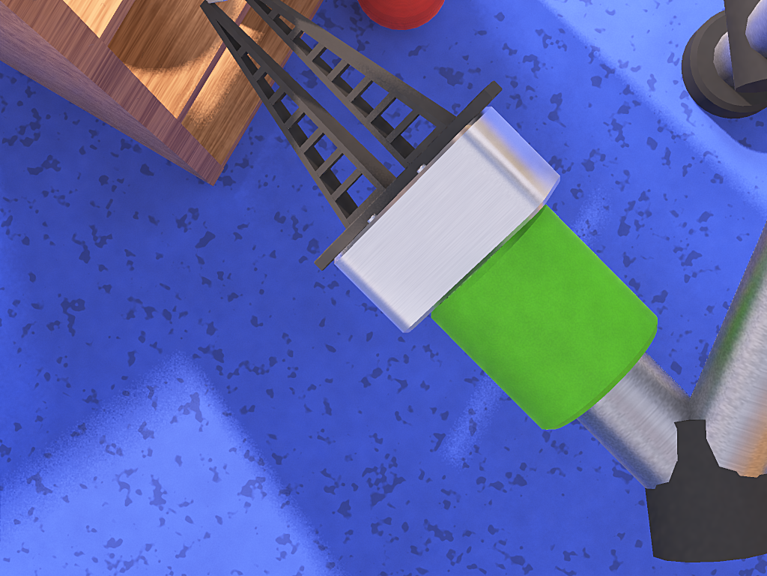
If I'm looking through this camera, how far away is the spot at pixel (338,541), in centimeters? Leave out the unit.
94.7
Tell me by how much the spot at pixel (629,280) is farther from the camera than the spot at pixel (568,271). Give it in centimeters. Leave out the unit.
38.7
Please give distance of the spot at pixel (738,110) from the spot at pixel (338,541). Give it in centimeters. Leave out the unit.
42.7
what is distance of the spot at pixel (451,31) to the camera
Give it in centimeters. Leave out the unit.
96.1
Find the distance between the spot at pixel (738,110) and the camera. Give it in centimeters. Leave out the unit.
92.7
